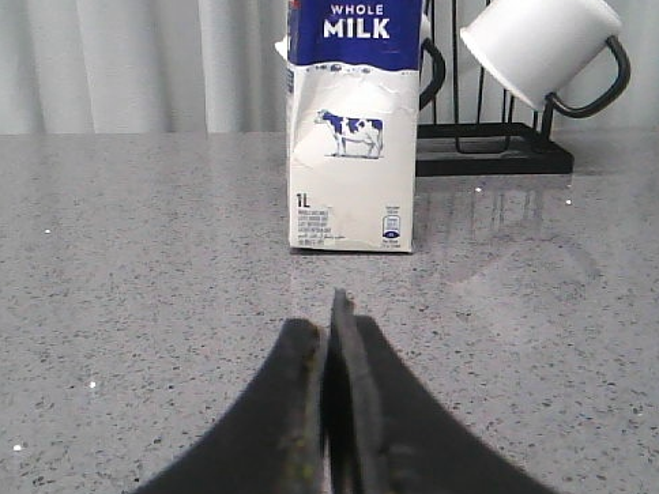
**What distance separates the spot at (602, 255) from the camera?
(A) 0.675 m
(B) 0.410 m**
(B) 0.410 m

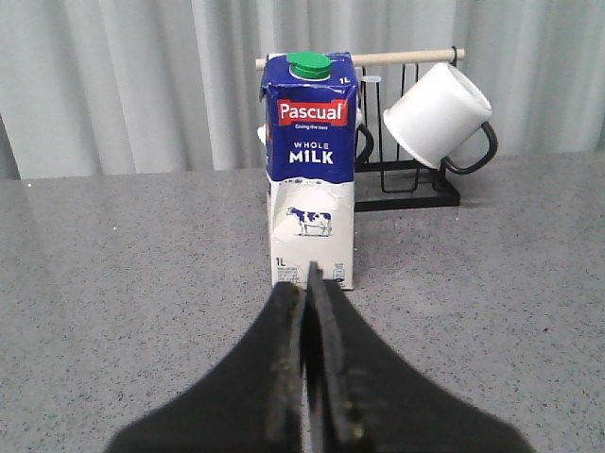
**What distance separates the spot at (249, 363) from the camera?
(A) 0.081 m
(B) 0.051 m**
(A) 0.081 m

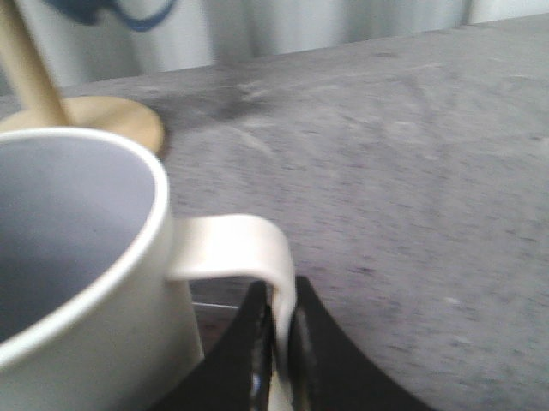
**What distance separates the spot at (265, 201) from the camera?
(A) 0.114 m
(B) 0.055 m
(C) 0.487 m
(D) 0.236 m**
(D) 0.236 m

